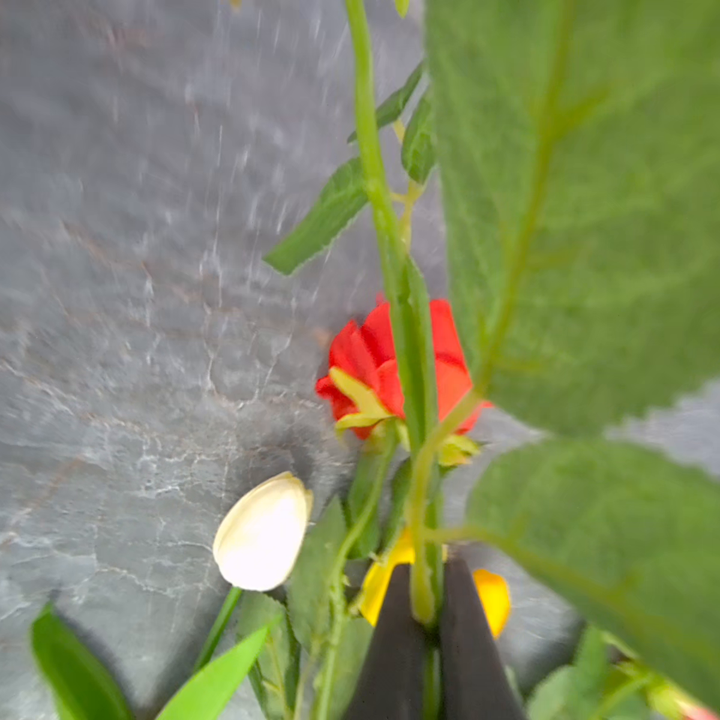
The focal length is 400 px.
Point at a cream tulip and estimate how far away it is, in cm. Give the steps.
Location: (263, 530)
Edge pixels: (225, 516), (302, 543)
Size in the image = √((302 − 225)² + (543 − 516)²) = 82 px
Actual size ≈ 3.3 cm
Distance from the camera = focal length × actual size / size in the image = 400 × 3.3 / 82 = 16.1 cm
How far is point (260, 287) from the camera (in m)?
0.202
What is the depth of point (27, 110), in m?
0.171
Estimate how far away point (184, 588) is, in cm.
17.7
